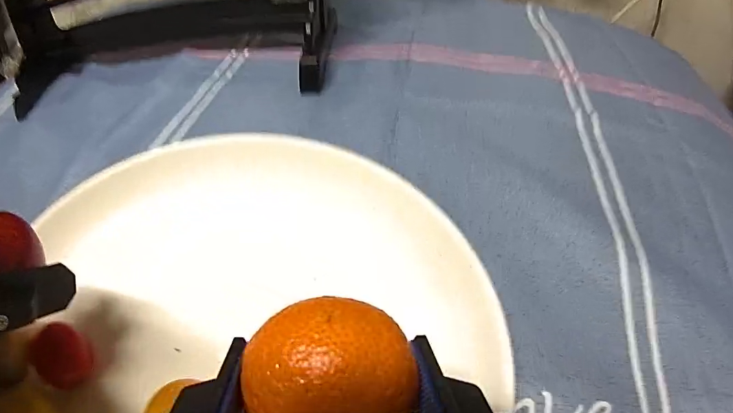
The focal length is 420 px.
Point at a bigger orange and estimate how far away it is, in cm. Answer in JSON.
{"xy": [329, 380], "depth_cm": 8.9}
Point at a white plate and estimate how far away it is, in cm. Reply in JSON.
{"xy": [194, 240], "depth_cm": 21.7}
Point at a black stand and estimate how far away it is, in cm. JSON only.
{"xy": [53, 50], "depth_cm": 38.3}
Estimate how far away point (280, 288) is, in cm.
19.8
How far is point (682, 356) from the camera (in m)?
0.149
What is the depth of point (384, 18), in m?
0.397
